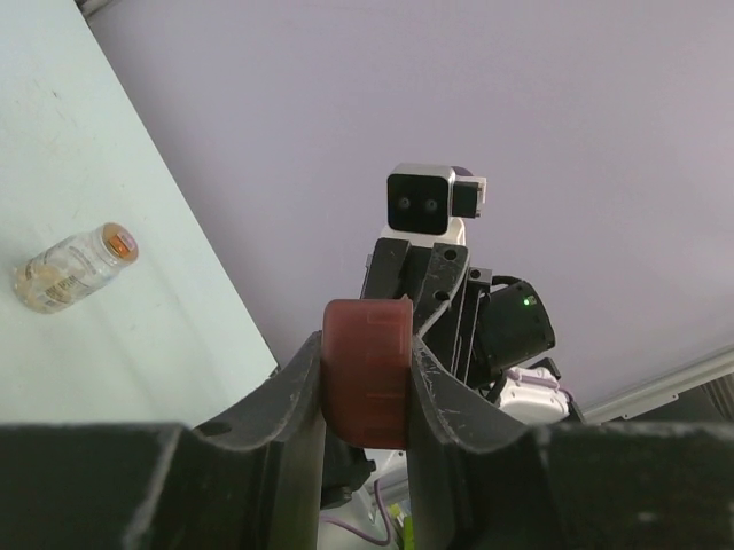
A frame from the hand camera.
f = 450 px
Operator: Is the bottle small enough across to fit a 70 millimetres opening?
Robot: Yes
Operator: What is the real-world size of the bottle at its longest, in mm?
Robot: 104 millimetres
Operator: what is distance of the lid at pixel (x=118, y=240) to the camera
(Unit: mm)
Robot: 382 millimetres
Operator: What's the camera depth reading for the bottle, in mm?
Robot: 372 millimetres
